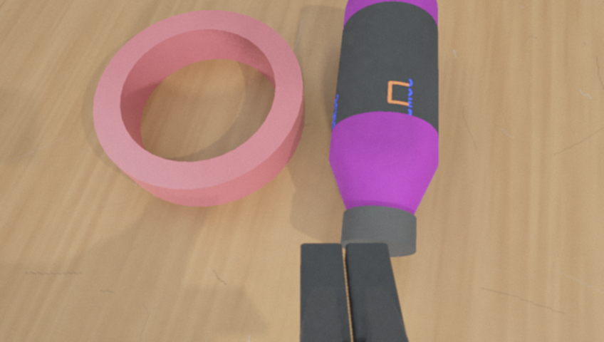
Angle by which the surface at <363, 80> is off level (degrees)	29°
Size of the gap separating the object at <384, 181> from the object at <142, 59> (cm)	1.5 cm
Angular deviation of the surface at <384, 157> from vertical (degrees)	66°
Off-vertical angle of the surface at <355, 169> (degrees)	46°
